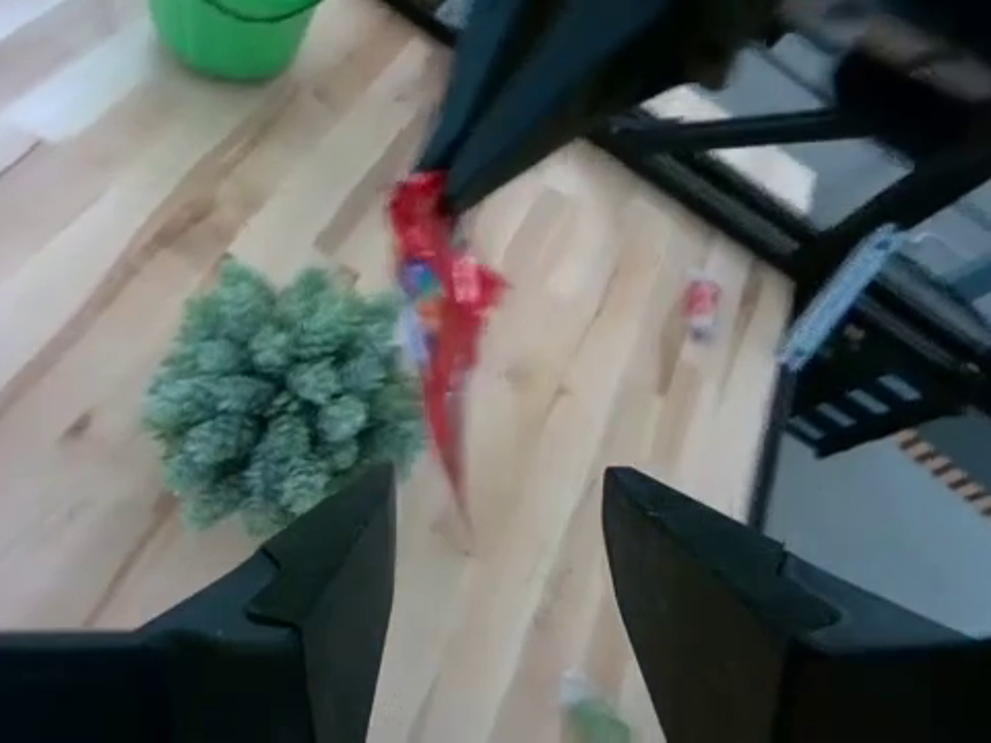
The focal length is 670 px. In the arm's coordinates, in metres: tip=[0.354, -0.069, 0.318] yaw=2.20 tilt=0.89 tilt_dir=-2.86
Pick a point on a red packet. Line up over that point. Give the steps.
Red packet: pixel (451, 285)
Where the gripper would land: (243, 652)
Offset right in the image ≈ -0.002 m
Offset up in the image ≈ 0.051 m
Image right, in the arm's axes = (cos(yaw), sin(yaw)) = (cos(2.20), sin(2.20)) = (-0.589, 0.808)
Image up, in the arm's axes = (-sin(yaw), cos(yaw)) = (-0.808, -0.589)
Move = offset right × image right + offset up × image up = -0.002 × (-0.589, 0.808) + 0.051 × (-0.808, -0.589) = (-0.040, -0.032) m
New position = tip + move = (0.354, -0.069) + (-0.040, -0.032) = (0.314, -0.101) m
Length of the move = √((-0.040)² + (-0.032)²) = 0.051 m
Lined up before moving (within 0.02 m)? 0.051 ≥ 0.02, so no
